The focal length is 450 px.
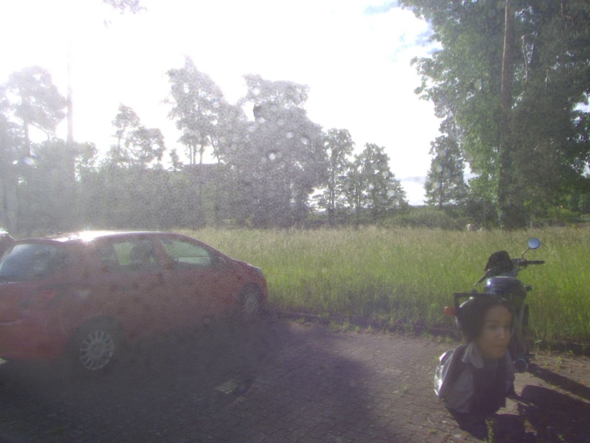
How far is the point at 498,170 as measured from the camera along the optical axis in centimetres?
2288

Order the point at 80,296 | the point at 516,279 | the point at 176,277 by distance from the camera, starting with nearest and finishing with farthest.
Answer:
the point at 516,279 < the point at 80,296 < the point at 176,277

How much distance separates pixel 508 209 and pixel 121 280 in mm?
22099

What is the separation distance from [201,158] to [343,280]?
5061 cm

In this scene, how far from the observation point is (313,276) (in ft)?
27.0

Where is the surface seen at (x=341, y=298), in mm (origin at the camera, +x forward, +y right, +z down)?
(7203, 752, 1184)

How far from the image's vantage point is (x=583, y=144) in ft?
71.9

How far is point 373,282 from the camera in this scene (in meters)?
7.38

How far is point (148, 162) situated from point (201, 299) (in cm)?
7164

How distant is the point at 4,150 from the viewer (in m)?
73.3

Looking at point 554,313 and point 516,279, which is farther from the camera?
point 554,313

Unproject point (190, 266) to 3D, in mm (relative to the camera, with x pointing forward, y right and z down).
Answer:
(6323, -1449, 606)

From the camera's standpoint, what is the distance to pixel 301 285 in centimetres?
788

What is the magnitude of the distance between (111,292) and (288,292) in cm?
351

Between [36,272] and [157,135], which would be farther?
[157,135]

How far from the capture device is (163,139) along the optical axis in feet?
251

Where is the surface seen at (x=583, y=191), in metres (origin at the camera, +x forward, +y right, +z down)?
(22.18, 14.47, -1.45)

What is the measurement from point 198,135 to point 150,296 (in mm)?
46597

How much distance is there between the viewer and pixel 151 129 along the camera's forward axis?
3058 inches

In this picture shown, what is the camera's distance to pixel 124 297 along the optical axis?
5.00 meters

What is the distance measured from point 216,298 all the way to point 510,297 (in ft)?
12.3

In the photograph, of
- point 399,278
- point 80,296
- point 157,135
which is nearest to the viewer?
point 80,296

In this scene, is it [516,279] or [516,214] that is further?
[516,214]
